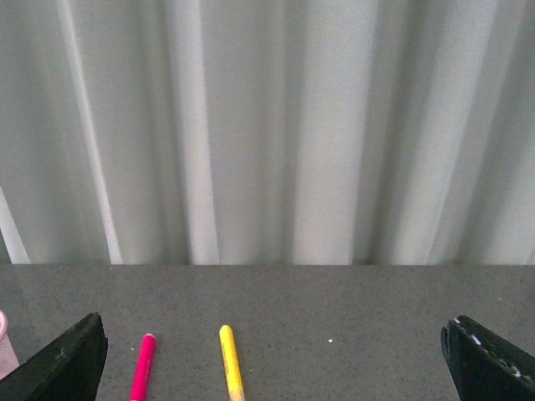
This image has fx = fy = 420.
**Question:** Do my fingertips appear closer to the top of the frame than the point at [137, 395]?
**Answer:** yes

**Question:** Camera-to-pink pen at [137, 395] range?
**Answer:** about 421 mm

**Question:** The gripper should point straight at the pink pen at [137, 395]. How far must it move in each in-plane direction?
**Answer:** left 108 mm and down 283 mm

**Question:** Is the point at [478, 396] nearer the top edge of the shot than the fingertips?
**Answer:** no

